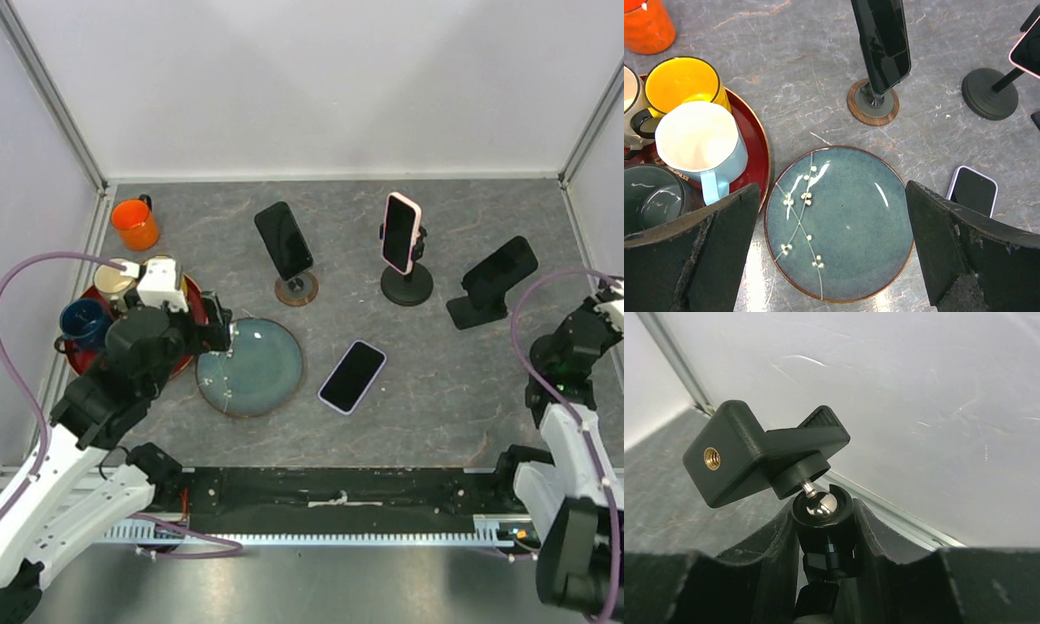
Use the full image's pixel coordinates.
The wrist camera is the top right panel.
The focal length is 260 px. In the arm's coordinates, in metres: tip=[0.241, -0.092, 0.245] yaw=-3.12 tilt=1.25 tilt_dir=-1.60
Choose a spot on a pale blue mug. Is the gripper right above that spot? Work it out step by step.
Pale blue mug: at (698, 146)
Going straight down, the gripper lands at: (810, 228)
Gap right in the picture ≈ -0.127 m
Gap up in the picture ≈ 0.070 m
Picture right, in the arm's axes = (cos(yaw), sin(yaw)) = (cos(-3.12), sin(-3.12)) = (-1.000, -0.022)
Picture up, in the arm's axes = (-sin(yaw), cos(yaw)) = (0.022, -1.000)
Move = gap right × picture right + gap up × picture up = -0.127 × (-1.000, -0.022) + 0.070 × (0.022, -1.000) = (0.129, -0.067) m
Goal = tip + move = (0.241, -0.092) + (0.129, -0.067) = (0.370, -0.159) m
Distance to move = √(0.129² + (-0.067)²) = 0.145 m
Lined up (within 0.02 m)? 0.145 ≥ 0.02, so no
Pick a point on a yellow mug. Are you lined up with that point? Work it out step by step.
Yellow mug: at (682, 84)
Going straight down, the gripper lands at: (810, 228)
Gap right in the picture ≈ -0.184 m
Gap up in the picture ≈ 0.181 m
Picture right, in the arm's axes = (cos(yaw), sin(yaw)) = (cos(-3.12), sin(-3.12)) = (-1.000, -0.022)
Picture up, in the arm's axes = (-sin(yaw), cos(yaw)) = (0.022, -1.000)
Move = gap right × picture right + gap up × picture up = -0.184 × (-1.000, -0.022) + 0.181 × (0.022, -1.000) = (0.188, -0.177) m
Goal = tip + move = (0.241, -0.092) + (0.188, -0.177) = (0.429, -0.269) m
Distance to move = √(0.188² + (-0.177)²) = 0.258 m
Lined up (within 0.02 m)? 0.258 ≥ 0.02, so no
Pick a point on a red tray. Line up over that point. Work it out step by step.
Red tray: at (758, 146)
Going straight down, the gripper lands at: (810, 228)
Gap right in the picture ≈ -0.082 m
Gap up in the picture ≈ 0.117 m
Picture right, in the arm's axes = (cos(yaw), sin(yaw)) = (cos(-3.12), sin(-3.12)) = (-1.000, -0.022)
Picture up, in the arm's axes = (-sin(yaw), cos(yaw)) = (0.022, -1.000)
Move = gap right × picture right + gap up × picture up = -0.082 × (-1.000, -0.022) + 0.117 × (0.022, -1.000) = (0.085, -0.115) m
Goal = tip + move = (0.241, -0.092) + (0.085, -0.115) = (0.326, -0.207) m
Distance to move = √(0.085² + (-0.115)²) = 0.143 m
Already lined up (within 0.02 m)? 0.143 ≥ 0.02, so no
